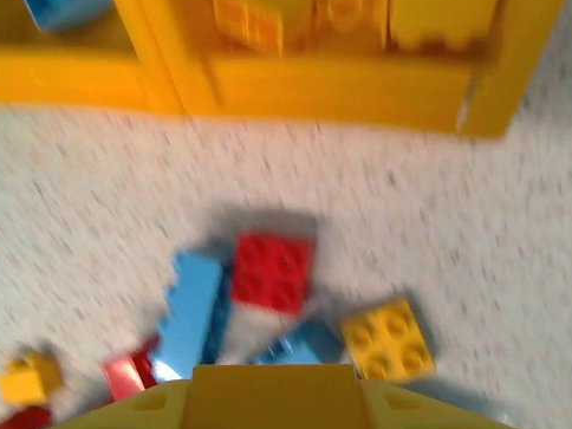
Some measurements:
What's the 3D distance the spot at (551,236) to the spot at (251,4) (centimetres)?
14.6
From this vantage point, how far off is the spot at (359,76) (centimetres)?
16.0
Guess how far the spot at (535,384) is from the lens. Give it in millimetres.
191
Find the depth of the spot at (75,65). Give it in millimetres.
188
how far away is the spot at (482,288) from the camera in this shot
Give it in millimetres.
194
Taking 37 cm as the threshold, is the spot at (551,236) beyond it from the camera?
No.
